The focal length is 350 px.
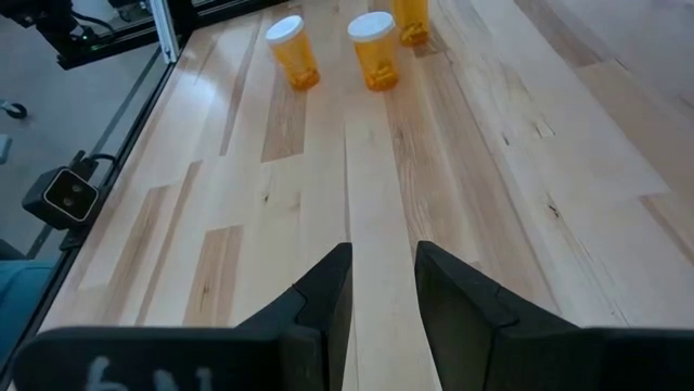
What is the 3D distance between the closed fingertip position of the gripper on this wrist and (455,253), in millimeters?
148

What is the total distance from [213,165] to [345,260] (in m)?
0.33

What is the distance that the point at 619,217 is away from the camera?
0.23 metres

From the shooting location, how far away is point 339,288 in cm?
7.5

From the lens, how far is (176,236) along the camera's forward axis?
1.064 ft

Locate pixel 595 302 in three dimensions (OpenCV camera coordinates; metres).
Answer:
(0.141, 0.058, 0.200)

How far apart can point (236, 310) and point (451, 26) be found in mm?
393

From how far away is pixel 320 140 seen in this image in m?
0.36

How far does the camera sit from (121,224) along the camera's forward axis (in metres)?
0.36

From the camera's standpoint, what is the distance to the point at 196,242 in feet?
1.02

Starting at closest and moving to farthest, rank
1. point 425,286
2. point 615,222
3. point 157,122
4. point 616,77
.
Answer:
point 425,286 → point 615,222 → point 616,77 → point 157,122

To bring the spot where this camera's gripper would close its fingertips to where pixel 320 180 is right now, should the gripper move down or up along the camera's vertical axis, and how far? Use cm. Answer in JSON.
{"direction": "up", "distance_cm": 3.5}

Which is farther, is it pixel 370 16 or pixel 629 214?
pixel 370 16

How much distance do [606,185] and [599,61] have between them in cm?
15.0

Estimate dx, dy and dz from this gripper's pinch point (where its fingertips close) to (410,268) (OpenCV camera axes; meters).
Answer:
(0.032, 0.029, 0.135)

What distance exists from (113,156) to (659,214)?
1.765ft

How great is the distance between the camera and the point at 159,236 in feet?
1.08

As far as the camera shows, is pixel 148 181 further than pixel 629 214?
Yes

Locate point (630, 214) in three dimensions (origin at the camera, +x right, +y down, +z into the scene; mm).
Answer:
(182, 10, 227)

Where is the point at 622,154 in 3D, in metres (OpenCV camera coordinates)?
(0.200, -0.033, 0.255)

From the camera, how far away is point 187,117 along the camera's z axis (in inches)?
18.04

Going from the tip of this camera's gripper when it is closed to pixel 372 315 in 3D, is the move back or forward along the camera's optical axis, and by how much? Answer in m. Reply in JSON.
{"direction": "forward", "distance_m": 0.121}

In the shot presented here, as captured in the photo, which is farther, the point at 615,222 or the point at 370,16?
the point at 370,16

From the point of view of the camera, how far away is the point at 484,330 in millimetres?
62

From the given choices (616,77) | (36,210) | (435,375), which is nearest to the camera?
(435,375)

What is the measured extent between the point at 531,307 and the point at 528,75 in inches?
13.13

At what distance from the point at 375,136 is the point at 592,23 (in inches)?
10.07
